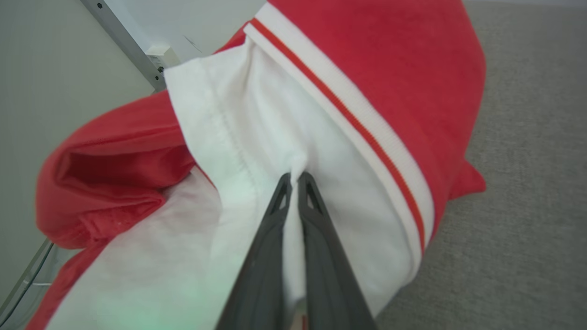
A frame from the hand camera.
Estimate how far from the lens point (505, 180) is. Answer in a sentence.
It's roughly 10.2 centimetres from the lens.

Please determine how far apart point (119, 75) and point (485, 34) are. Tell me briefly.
Looks like 76.7 centimetres.

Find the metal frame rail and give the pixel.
(128, 47)

